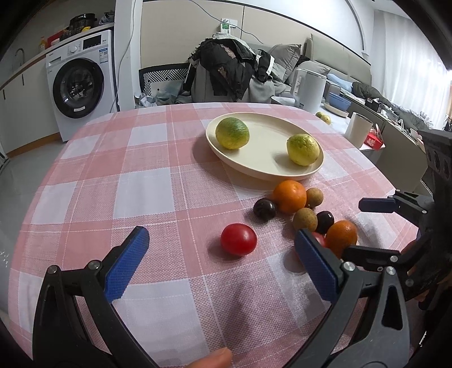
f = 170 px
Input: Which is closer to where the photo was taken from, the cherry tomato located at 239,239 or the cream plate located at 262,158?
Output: cherry tomato
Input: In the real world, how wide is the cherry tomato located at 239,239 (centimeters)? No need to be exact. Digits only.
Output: 3
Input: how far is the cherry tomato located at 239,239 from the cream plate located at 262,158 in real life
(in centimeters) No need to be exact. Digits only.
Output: 16
